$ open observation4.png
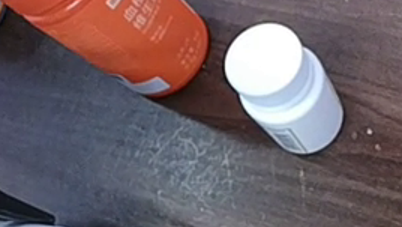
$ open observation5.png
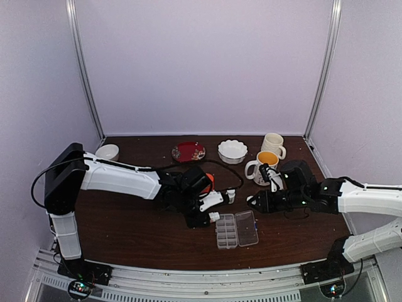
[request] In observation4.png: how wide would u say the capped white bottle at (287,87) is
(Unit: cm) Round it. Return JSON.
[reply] {"result_cm": 3}
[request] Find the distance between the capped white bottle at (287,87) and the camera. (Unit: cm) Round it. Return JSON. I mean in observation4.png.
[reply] {"result_cm": 17}
